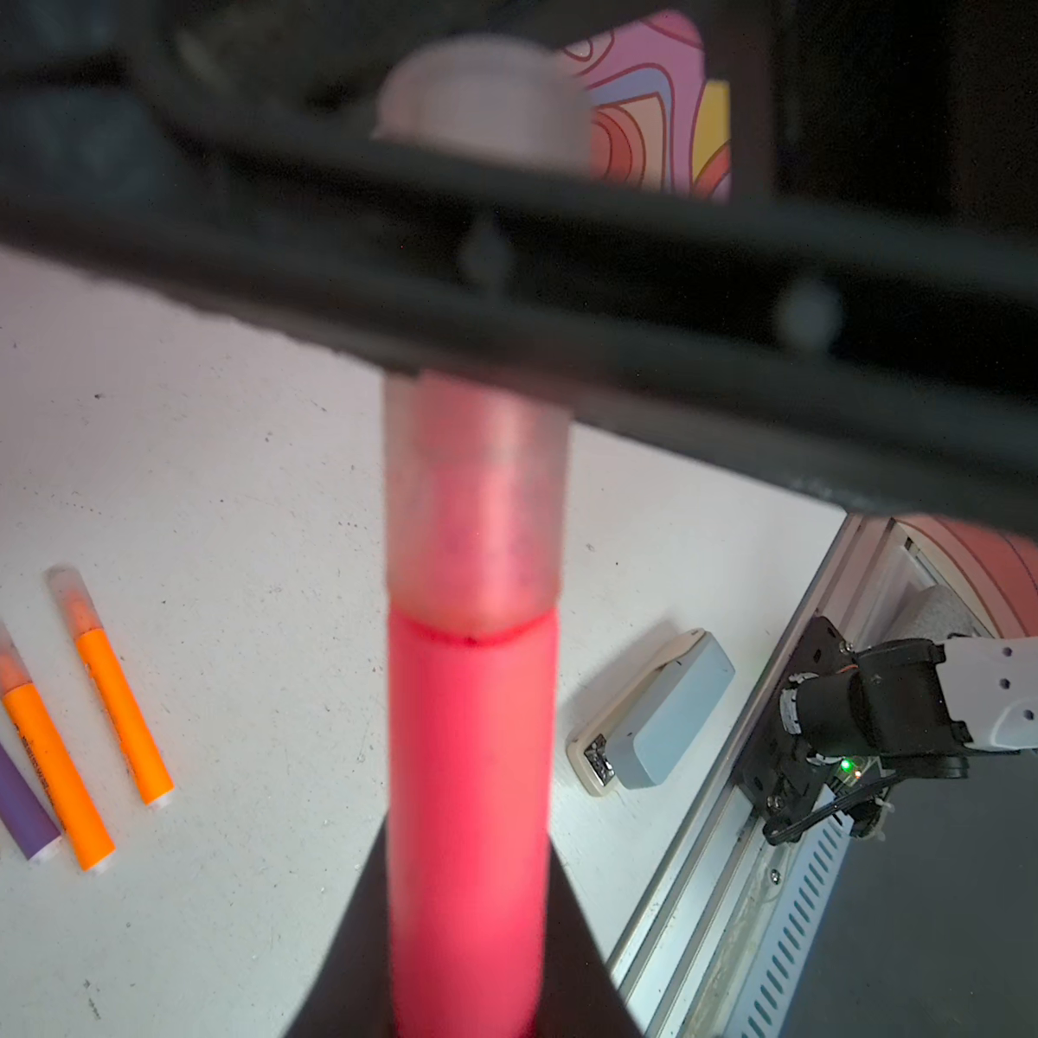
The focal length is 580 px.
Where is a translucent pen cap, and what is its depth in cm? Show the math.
Position in the image: (67, 586)
Edges: (58, 566), (87, 631)
Apparent span = sqrt((87 - 58)**2 + (631 - 566)**2) = 71 px
Real span ~ 3.9 cm
Depth = focal length * real span / apparent span = 580 * 3.9 / 71 = 31.9 cm
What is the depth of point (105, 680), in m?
0.32
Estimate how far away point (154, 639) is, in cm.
34.4
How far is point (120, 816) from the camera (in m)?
0.31
